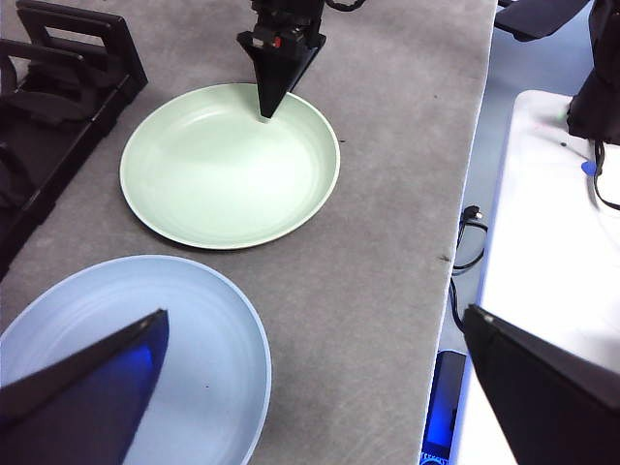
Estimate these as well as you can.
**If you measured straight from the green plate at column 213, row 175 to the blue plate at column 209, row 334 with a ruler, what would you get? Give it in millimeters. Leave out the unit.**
159

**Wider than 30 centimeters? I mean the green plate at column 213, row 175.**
No

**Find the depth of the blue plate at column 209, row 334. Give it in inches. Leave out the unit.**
13.2

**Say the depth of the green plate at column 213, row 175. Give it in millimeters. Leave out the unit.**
422

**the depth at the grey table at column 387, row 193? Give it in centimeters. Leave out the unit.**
41.7

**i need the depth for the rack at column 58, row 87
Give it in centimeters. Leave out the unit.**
46.0

